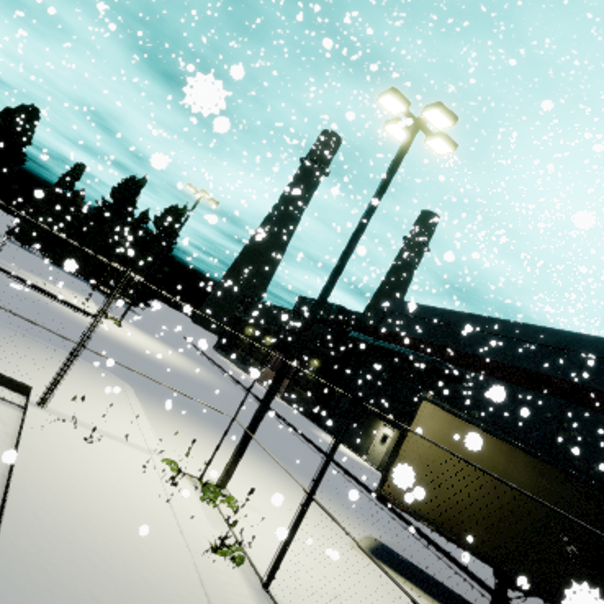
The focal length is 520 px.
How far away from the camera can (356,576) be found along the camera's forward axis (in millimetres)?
11810

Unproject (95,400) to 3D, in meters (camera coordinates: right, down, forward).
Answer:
(-4.78, 2.18, 13.15)

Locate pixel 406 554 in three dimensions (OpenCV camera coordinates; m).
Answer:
(3.17, 7.27, 16.40)

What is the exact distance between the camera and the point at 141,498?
8.88 m

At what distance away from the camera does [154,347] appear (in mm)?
34384

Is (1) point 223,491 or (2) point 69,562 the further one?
(1) point 223,491

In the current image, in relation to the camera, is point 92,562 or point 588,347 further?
point 588,347

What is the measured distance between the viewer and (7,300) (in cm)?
2200

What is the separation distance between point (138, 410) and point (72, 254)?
51.1 metres

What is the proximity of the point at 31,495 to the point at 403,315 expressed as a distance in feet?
111

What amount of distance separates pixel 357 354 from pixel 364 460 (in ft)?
29.2

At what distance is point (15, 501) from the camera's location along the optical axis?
22.1 feet

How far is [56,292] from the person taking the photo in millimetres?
32185

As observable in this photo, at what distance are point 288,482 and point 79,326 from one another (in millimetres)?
13764

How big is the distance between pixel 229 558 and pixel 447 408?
724 cm

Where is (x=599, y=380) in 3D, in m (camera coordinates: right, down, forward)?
(13.81, 3.50, 23.90)

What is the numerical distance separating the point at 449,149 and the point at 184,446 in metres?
10.5

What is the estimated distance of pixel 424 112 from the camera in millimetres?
12164

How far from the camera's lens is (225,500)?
11150 millimetres

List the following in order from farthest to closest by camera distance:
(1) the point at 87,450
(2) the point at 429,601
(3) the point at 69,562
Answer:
(2) the point at 429,601, (1) the point at 87,450, (3) the point at 69,562

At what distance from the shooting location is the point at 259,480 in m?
15.5

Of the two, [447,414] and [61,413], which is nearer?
[61,413]

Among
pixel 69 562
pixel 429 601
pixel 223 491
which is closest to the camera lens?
pixel 69 562
